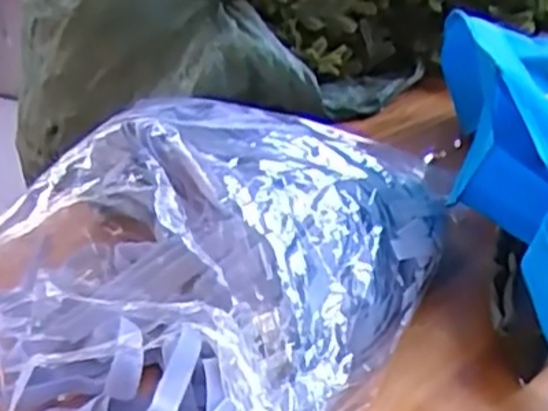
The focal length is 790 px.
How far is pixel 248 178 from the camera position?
1.478 ft

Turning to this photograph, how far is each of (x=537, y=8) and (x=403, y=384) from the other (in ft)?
1.707

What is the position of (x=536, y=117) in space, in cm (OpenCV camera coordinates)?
(17.4, -5.9, 51.1)

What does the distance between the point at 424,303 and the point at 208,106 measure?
20.6 cm

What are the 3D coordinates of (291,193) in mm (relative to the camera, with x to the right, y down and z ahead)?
(10, -7, 451)

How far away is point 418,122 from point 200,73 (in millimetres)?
204

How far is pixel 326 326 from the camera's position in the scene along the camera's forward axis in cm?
38.4

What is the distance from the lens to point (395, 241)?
47.0 centimetres

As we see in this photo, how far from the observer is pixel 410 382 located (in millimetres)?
442

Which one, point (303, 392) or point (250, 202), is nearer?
point (303, 392)

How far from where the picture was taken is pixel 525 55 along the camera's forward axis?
0.655 m

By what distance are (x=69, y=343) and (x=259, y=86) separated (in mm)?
363

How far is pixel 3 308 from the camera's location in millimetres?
414

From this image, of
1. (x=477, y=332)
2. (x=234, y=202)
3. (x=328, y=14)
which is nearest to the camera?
(x=234, y=202)

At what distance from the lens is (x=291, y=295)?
1.208ft

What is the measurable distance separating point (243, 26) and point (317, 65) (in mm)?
75

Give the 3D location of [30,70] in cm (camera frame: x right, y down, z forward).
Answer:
(-24.9, -13.9, 85.9)

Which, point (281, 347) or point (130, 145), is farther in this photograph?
point (130, 145)

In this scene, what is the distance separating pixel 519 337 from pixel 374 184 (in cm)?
13.2

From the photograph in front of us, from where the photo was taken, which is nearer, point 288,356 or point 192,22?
point 288,356

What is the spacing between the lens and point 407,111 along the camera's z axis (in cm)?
74.6

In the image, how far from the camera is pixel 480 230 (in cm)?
58.4

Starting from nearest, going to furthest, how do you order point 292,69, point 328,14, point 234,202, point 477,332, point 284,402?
point 284,402 → point 234,202 → point 477,332 → point 292,69 → point 328,14
